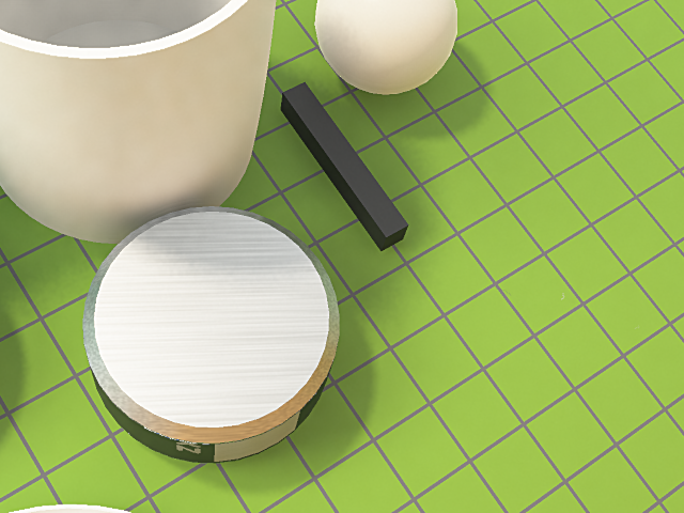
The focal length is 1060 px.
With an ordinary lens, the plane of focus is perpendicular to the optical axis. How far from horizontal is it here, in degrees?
26°
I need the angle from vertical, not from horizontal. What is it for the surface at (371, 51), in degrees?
27°
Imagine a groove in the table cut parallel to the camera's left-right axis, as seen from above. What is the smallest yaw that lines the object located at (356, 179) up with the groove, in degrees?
57°
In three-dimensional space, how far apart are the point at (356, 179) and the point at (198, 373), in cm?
10.6 cm
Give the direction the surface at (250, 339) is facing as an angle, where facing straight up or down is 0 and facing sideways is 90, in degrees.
0°
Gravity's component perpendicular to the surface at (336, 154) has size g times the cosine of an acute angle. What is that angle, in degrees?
1°
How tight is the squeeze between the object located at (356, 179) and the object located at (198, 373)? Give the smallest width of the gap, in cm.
3.3 cm
